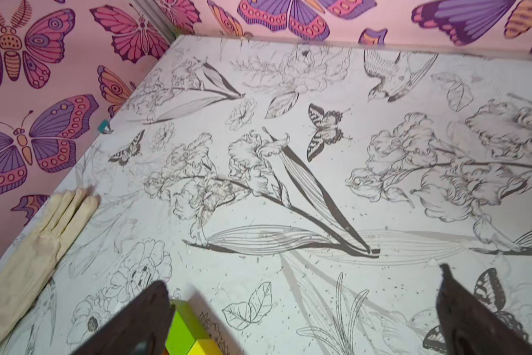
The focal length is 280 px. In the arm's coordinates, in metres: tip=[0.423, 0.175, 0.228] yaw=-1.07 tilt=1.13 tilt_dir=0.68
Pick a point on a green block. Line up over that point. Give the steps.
Green block: at (187, 330)
Going straight down, the gripper lands at: (384, 335)
Error right in the image ≈ -0.205 m
Error up in the image ≈ 0.005 m
Image right, in the arm's axes = (cos(yaw), sin(yaw)) = (cos(-1.07), sin(-1.07)) = (0.480, -0.877)
Image up, in the arm's axes = (-sin(yaw), cos(yaw)) = (0.877, 0.480)
Move = error right * image right + error up * image up = -0.205 * (0.480, -0.877) + 0.005 * (0.877, 0.480) = (-0.094, 0.182) m
New position = tip + move = (0.423, 0.175) + (-0.094, 0.182) = (0.329, 0.357) m
Distance to move = sqrt((-0.094)^2 + 0.182^2) = 0.205 m
Lined up to begin with (within 0.02 m)? 0.205 >= 0.02, so no
